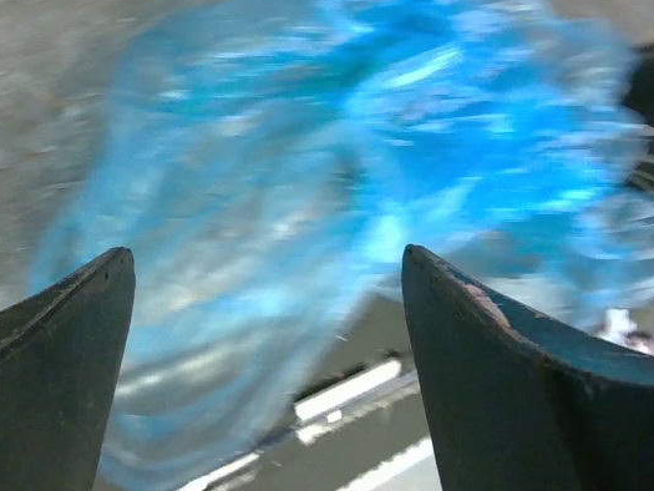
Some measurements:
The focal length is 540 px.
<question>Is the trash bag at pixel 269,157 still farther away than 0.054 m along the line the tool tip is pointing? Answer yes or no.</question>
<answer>yes</answer>
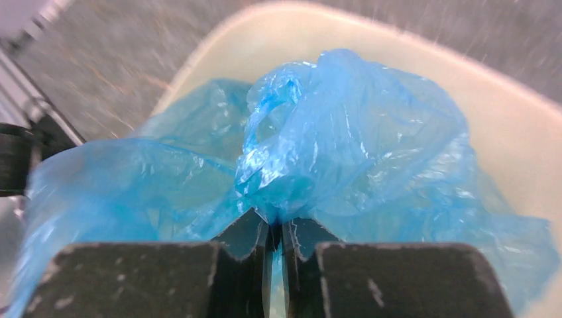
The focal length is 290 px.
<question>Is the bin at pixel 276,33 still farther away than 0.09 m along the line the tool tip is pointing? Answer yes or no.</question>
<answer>no</answer>
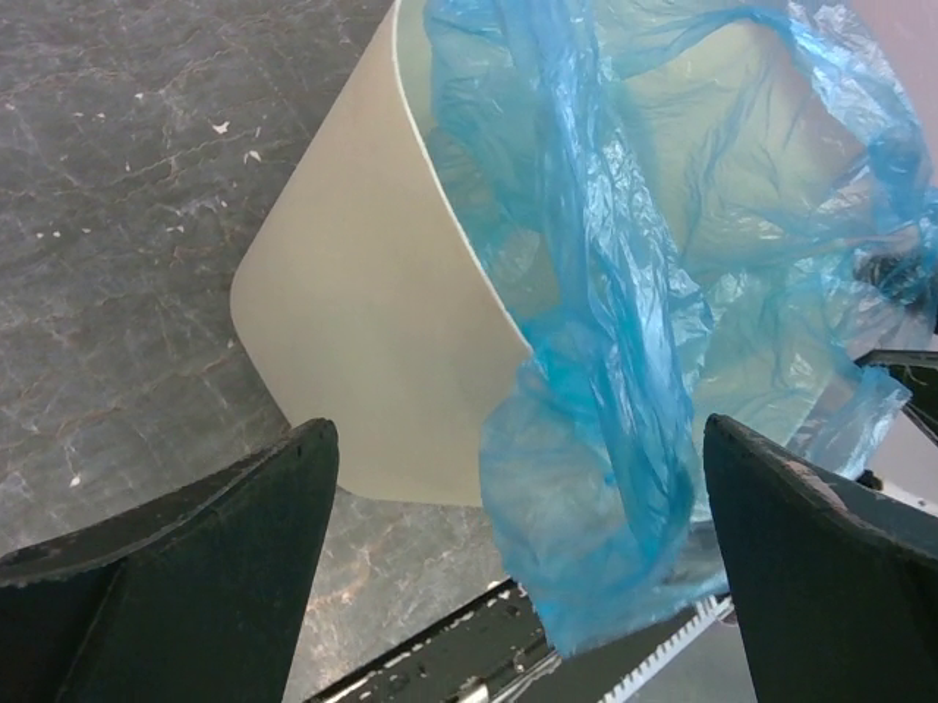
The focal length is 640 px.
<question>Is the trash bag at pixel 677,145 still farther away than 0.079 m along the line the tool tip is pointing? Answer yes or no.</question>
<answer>yes</answer>
